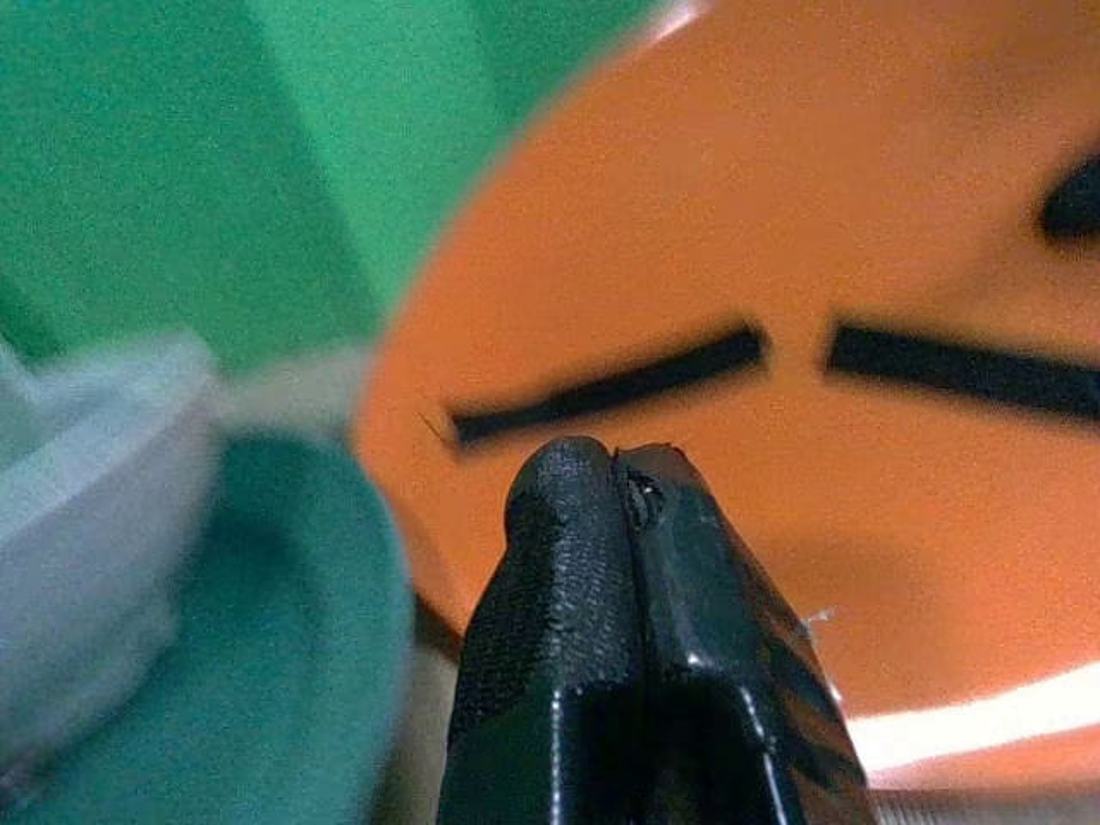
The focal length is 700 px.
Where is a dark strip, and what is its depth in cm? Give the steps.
Position in the image: (727, 353)
Edge pixels: (457, 433), (763, 342)
Apparent size = √((763 − 457)² + (433 − 342)²) = 319 px
True size ≈ 8.6 cm
Depth = focal length × true size / apparent size = 700 × 8.6 / 319 = 18.9 cm
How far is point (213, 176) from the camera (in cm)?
29.8
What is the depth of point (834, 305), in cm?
17.6
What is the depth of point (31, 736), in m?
0.137
